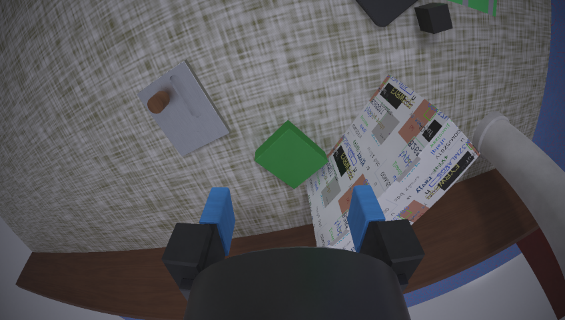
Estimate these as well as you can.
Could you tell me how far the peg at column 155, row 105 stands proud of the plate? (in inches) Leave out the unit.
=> 0.8
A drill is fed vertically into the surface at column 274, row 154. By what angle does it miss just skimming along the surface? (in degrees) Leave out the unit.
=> 90
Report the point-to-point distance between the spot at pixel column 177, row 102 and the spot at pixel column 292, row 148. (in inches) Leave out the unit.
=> 6.1
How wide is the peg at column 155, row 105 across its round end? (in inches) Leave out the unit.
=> 0.9
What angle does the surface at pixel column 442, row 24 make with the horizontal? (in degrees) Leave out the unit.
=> 0
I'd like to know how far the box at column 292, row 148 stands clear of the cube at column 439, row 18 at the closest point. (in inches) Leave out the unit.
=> 8.1
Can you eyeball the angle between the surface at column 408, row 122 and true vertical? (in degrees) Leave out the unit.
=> 0
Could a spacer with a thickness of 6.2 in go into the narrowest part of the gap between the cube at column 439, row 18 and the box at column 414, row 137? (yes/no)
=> no
